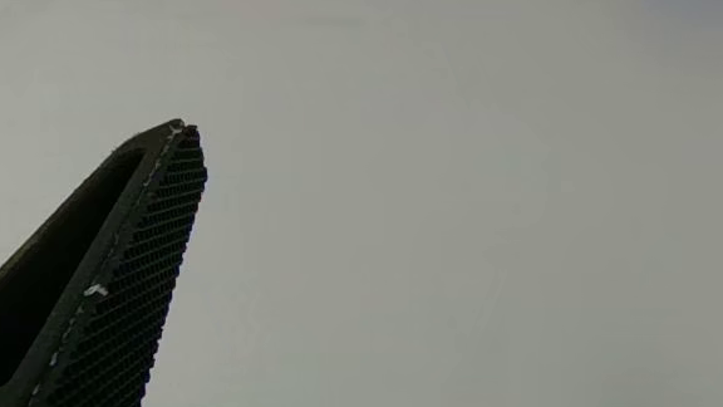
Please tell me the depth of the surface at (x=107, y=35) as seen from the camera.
Estimated at 43.4 cm.

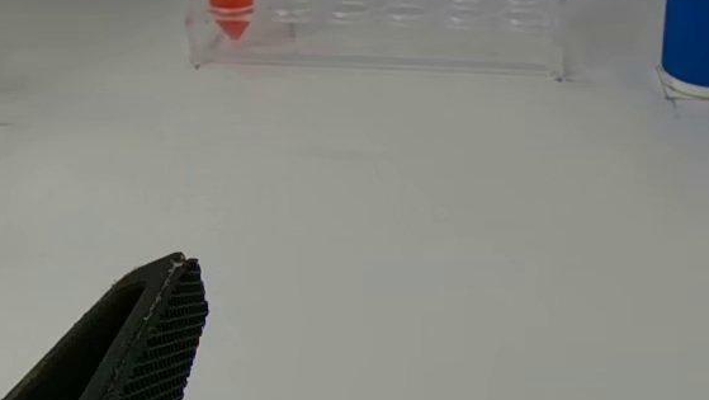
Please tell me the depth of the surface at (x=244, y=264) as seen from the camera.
Estimated at 36.7 cm.

